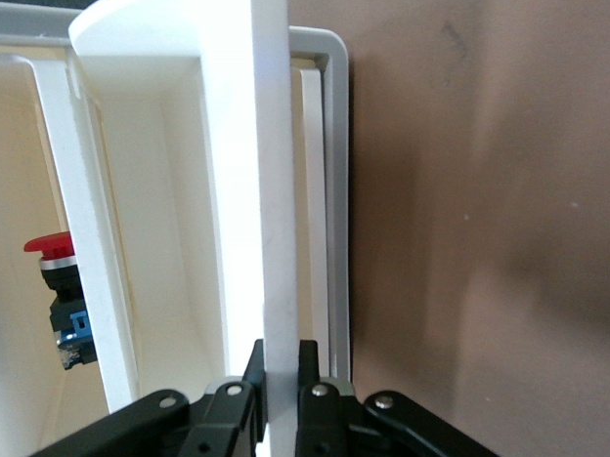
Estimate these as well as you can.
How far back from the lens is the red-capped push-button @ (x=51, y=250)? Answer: 214 mm
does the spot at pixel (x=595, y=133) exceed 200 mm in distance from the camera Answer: no
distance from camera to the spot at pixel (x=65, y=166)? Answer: 181 mm
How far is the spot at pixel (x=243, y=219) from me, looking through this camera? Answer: 183 mm
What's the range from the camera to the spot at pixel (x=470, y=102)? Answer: 156 mm
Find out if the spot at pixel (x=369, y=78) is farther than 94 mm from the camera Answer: yes
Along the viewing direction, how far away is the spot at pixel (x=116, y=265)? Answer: 211 mm
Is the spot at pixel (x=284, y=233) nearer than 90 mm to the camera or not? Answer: no
